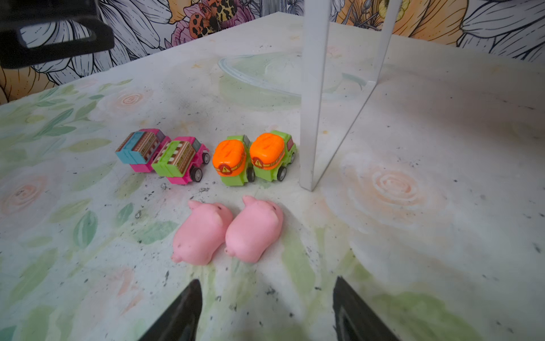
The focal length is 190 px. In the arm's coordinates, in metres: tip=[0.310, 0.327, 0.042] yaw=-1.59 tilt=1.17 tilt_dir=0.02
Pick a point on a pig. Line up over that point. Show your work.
Pig: pixel (199, 237)
Spot straight below the gripper: (271, 303)
Error right in the picture ≈ -0.044 m
Error up in the picture ≈ 0.033 m
Picture right, in the arm's axes = (cos(yaw), sin(yaw)) = (cos(-1.59), sin(-1.59)) = (-0.019, -1.000)
Picture up, in the arm's axes = (-sin(yaw), cos(yaw)) = (1.000, -0.019)
Move = error right · picture right + error up · picture up = -0.044 · (-0.019, -1.000) + 0.033 · (1.000, -0.019) = (0.034, 0.043) m
Target = tip + move = (0.310, 0.327) + (0.034, 0.043) = (0.344, 0.370) m
Length of the move = √(0.034² + 0.043²) = 0.055 m
Lined up to begin with (within 0.02 m)? 0.055 ≥ 0.02, so no
